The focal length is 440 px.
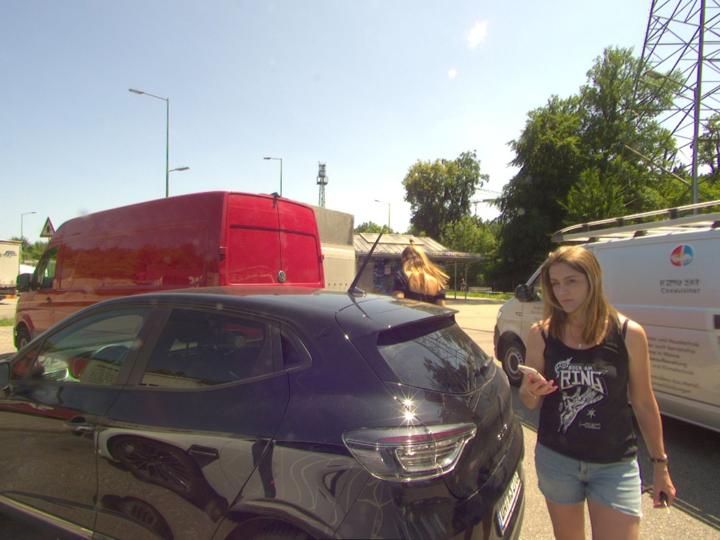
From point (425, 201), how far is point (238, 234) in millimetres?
60013

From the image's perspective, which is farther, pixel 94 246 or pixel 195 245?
pixel 94 246

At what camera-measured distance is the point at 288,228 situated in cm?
570

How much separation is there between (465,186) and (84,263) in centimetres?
6133

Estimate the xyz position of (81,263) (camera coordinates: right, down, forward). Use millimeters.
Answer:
(-4307, -98, 6780)

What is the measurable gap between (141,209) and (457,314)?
16.9ft

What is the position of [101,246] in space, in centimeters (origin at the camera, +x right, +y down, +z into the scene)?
(-383, -33, 650)

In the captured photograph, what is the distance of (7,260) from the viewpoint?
28.4 metres

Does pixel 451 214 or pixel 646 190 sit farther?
pixel 451 214

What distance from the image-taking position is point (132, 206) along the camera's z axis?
20.0ft

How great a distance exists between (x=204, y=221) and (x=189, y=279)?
0.67m

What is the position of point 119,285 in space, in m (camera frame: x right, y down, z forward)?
(-3.31, 0.21, 6.05)

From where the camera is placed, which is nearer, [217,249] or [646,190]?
[217,249]

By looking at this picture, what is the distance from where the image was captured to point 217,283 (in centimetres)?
485

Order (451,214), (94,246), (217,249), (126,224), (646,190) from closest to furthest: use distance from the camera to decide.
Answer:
(217,249)
(126,224)
(94,246)
(646,190)
(451,214)

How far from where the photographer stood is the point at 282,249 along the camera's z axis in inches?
220

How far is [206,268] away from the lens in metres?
4.95

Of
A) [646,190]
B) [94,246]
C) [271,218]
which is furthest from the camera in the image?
[646,190]

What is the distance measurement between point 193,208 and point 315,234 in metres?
1.65

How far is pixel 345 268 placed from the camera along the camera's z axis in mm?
9268

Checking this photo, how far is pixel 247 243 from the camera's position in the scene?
16.9 ft

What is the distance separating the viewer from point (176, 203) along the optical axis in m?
5.48

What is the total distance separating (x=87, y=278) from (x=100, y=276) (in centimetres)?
40
